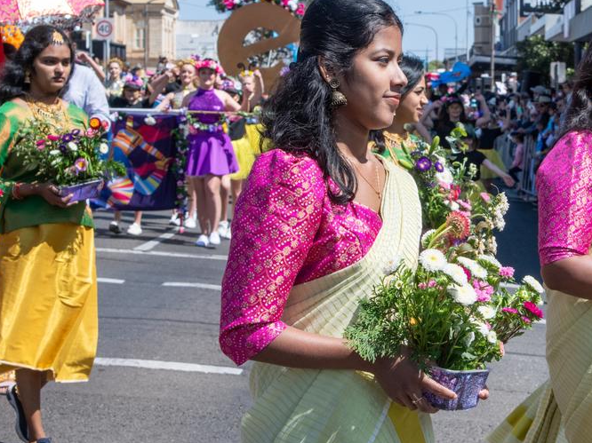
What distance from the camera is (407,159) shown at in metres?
4.82

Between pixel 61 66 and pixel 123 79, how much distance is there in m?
16.7

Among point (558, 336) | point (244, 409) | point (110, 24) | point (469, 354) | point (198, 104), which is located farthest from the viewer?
point (110, 24)

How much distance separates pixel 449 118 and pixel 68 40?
18.1 feet

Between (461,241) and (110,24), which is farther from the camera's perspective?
(110,24)

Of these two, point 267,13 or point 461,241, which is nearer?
point 461,241

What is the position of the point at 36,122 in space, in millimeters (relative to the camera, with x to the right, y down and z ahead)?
(-1261, -483, 5851)

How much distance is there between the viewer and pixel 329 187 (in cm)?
280

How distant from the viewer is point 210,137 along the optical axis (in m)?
14.5

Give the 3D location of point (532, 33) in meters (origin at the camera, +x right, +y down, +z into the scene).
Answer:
(11.63, -9.29, 60.07)

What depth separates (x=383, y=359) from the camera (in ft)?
8.89

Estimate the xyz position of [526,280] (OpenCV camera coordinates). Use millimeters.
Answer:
(565, 144, 2994)

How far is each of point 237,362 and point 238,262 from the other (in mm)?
263

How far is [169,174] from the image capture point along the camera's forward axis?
51.6 feet

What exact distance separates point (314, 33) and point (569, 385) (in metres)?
1.61

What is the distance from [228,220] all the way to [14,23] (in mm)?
9090

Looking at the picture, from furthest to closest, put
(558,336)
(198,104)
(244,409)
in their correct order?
(198,104), (244,409), (558,336)

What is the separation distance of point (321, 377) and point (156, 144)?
13069 millimetres

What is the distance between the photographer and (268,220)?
8.91ft

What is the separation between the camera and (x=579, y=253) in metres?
3.71

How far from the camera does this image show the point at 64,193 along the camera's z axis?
575cm

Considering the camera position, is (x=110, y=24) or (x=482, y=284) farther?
(x=110, y=24)

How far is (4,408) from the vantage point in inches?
272
